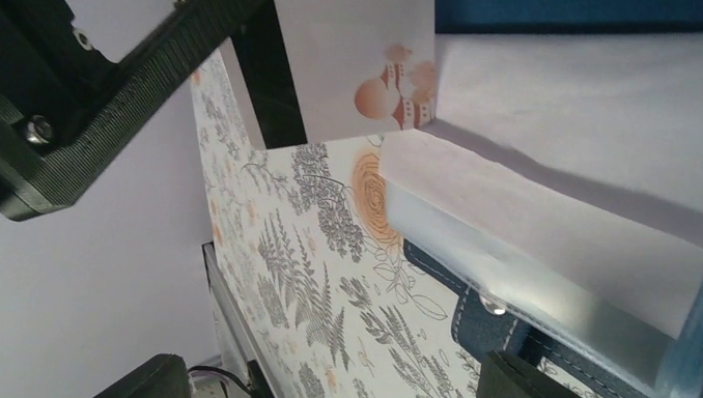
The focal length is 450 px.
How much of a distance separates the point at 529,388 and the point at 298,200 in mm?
210

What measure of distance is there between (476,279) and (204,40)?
0.287 ft

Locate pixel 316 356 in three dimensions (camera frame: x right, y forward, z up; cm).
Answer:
(-2.6, 31.9, -11.4)

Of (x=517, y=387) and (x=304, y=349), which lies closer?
(x=517, y=387)

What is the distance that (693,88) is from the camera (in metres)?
0.082

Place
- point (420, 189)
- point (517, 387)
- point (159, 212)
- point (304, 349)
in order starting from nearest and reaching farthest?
point (517, 387) < point (420, 189) < point (304, 349) < point (159, 212)

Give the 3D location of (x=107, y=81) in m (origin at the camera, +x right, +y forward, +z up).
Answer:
(-0.065, 0.115, 0.031)

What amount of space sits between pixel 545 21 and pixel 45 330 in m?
0.727

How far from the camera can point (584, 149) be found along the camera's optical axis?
0.097 m

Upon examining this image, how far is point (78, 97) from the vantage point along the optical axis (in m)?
0.112

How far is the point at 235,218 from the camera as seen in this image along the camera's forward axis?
0.433 meters

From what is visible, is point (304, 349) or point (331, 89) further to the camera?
point (304, 349)

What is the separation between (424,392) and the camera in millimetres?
196

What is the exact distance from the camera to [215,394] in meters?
0.785

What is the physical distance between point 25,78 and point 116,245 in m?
0.564

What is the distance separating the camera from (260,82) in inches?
4.53

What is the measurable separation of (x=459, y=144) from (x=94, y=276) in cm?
63.0

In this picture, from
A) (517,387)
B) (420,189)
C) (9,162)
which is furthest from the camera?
(420,189)

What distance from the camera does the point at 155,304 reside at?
683mm

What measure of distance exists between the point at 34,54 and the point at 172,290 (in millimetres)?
648

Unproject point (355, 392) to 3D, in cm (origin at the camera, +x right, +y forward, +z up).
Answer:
(0.2, 26.8, -11.8)

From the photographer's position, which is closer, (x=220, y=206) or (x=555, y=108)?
(x=555, y=108)

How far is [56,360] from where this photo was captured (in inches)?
24.96
